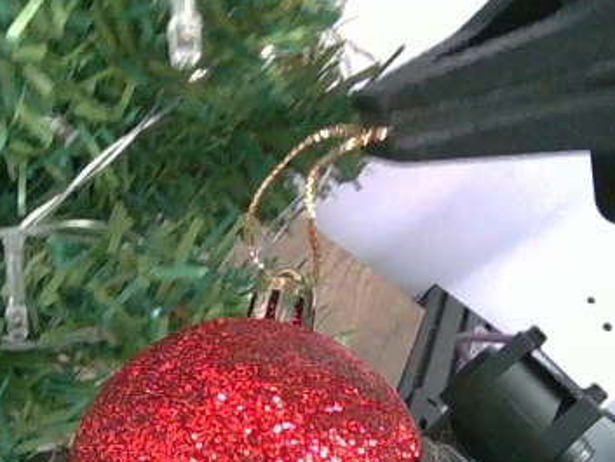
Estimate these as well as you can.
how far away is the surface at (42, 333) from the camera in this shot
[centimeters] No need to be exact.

16

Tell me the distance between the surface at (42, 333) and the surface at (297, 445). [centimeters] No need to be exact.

10

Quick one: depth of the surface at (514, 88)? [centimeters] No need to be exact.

11

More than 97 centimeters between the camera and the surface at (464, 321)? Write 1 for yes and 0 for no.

0

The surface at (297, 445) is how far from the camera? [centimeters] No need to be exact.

7

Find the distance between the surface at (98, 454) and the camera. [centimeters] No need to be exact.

8

